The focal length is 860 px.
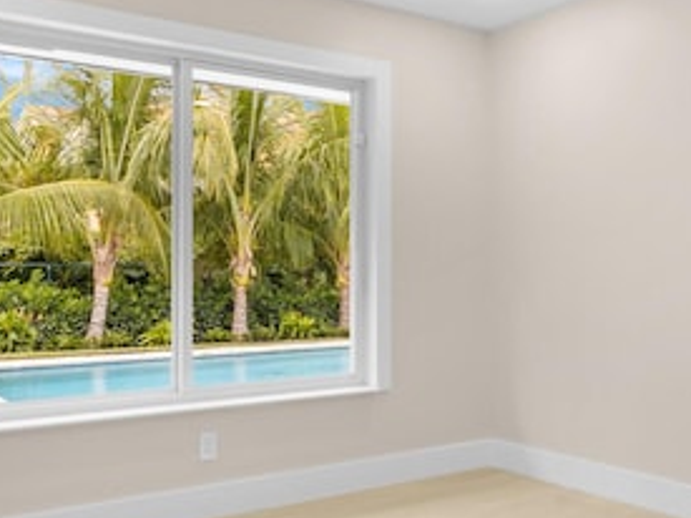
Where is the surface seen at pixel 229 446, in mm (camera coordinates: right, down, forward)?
(-522, 861, 3954)

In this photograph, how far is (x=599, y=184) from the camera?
165 inches

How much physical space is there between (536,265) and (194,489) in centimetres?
208

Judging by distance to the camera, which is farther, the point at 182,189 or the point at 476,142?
the point at 476,142

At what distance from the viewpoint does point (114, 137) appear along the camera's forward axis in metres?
3.95

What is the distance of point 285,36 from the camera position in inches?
165

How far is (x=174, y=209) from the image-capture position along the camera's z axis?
4.01 m

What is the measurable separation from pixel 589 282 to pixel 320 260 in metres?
1.38

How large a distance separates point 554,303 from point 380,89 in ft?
4.67

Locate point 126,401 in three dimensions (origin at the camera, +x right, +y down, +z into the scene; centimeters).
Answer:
(-95, 63, 384)

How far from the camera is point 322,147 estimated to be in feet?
14.8

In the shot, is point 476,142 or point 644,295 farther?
point 476,142

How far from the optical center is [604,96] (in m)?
4.16

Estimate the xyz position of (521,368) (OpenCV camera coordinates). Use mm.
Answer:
(968, 600, 4612)

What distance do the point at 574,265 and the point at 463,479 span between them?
127 cm

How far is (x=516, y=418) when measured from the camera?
464 centimetres

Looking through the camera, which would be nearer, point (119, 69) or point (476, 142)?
point (119, 69)

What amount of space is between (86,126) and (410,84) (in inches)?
65.0

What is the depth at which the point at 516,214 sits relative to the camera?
15.3 feet

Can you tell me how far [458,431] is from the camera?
15.3 ft

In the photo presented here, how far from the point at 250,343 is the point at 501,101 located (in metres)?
1.92
